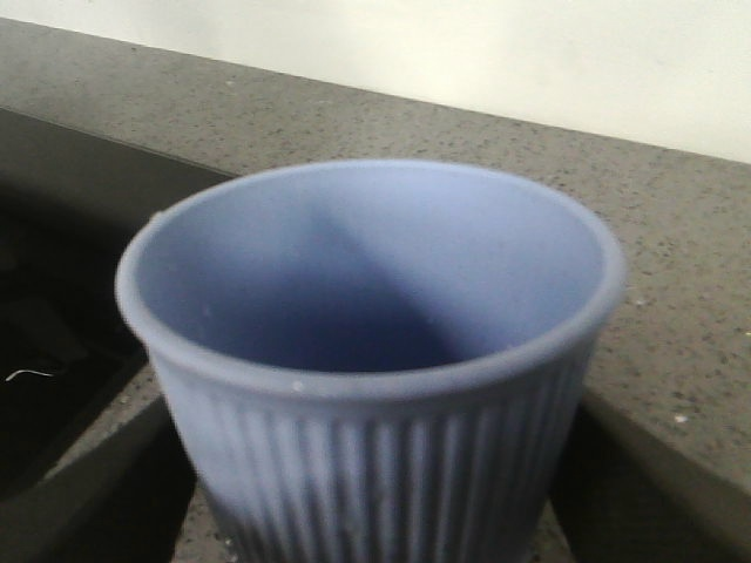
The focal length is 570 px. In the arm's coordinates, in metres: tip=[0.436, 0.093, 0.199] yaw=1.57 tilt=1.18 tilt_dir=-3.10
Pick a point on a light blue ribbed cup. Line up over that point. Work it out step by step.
Light blue ribbed cup: at (369, 331)
Where the gripper would land: (408, 556)
Offset right in the picture ≈ -0.003 m
Offset up in the picture ≈ 0.020 m
Picture right, in the arm's axes = (cos(yaw), sin(yaw)) = (cos(1.57), sin(1.57)) = (0.001, 1.000)
Picture up, in the arm's axes = (-sin(yaw), cos(yaw)) = (-1.000, 0.001)
Move = offset right * picture right + offset up * picture up = -0.003 * (0.001, 1.000) + 0.020 * (-1.000, 0.001) = (-0.020, -0.003) m
Target = tip + move = (0.436, 0.093) + (-0.020, -0.003) = (0.416, 0.090) m
Distance to move = sqrt((-0.020)^2 + (-0.003)^2) = 0.02022 m
Lined up already (within 0.02 m)? 0.02022 >= 0.02, so no
